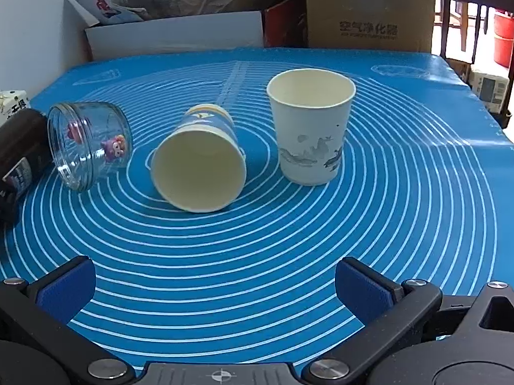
For the upright paper cup, the width is 6 cm.
The maximum extent of the upright paper cup is roughly 10 cm.
